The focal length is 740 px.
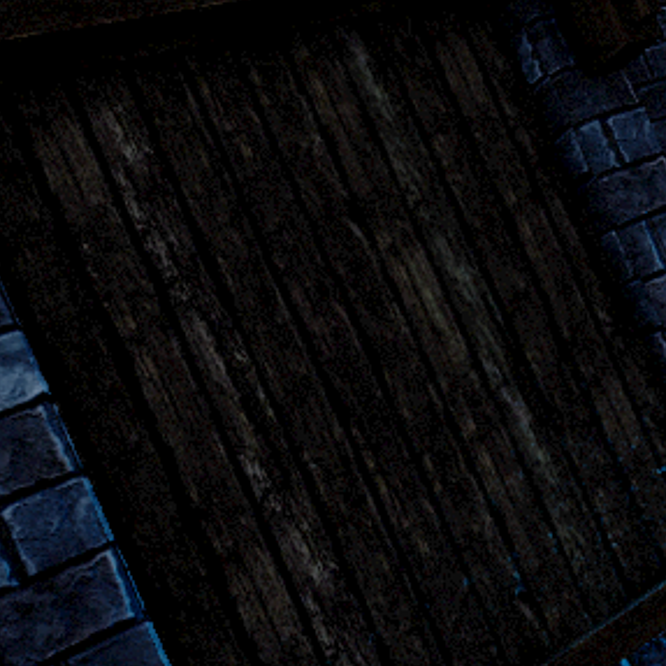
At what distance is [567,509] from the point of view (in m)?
3.10

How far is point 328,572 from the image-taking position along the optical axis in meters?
2.54

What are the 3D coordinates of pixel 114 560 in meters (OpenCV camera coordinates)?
(-0.66, 0.69, 2.10)

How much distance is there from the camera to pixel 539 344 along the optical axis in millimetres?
3308

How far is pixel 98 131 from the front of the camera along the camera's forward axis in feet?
8.89

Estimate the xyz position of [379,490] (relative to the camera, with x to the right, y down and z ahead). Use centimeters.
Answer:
(16, 60, 274)

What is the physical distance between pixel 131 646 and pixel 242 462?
2.45ft

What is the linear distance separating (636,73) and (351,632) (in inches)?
117

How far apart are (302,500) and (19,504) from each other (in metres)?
0.99

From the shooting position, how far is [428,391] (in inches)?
117

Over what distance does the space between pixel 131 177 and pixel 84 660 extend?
1659 millimetres

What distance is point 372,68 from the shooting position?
337 cm

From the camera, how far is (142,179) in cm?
273

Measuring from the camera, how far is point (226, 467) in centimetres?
250

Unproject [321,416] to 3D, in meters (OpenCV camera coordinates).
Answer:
(-0.05, 0.32, 2.74)

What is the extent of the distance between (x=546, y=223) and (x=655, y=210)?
0.51 metres

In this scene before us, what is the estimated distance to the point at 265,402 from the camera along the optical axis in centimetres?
265
